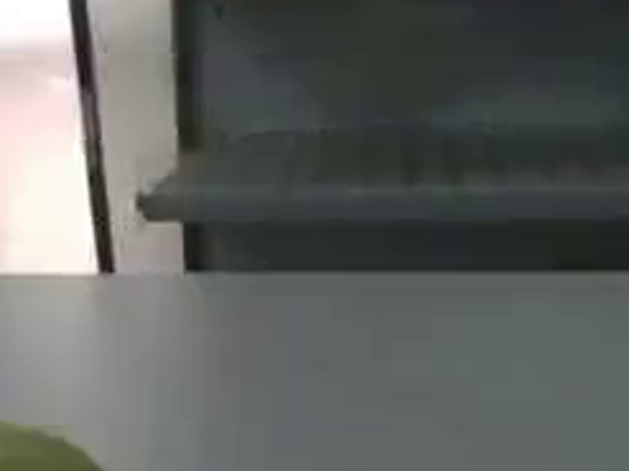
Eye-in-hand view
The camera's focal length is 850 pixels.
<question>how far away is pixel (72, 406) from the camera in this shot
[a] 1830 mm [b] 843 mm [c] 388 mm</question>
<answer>c</answer>
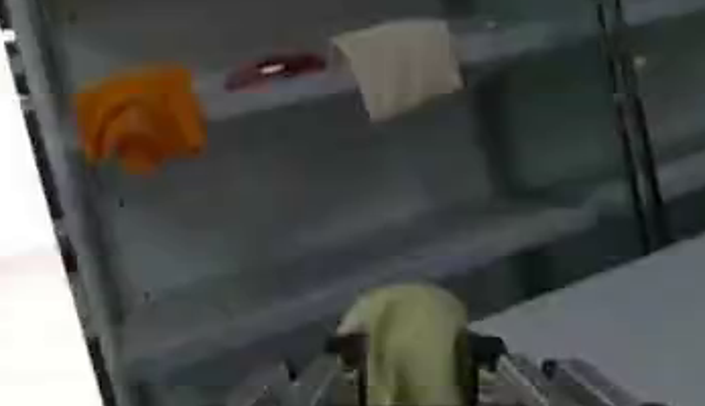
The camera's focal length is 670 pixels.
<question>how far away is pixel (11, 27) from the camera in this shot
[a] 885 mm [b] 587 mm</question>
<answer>a</answer>
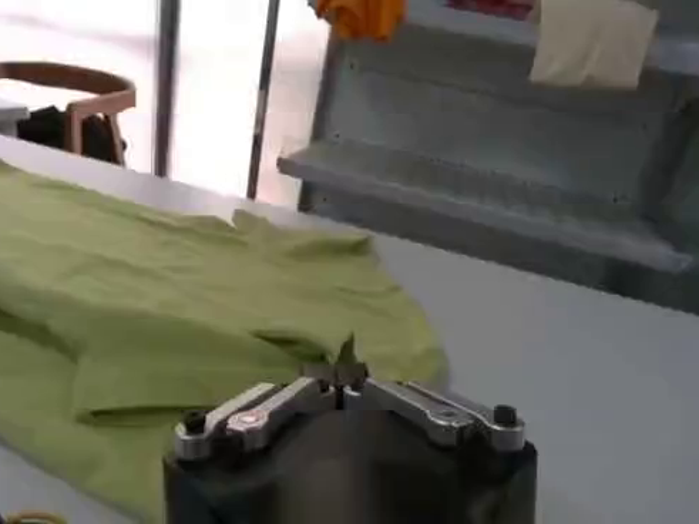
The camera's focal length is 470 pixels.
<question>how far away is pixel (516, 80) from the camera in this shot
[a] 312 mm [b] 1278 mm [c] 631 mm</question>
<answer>b</answer>
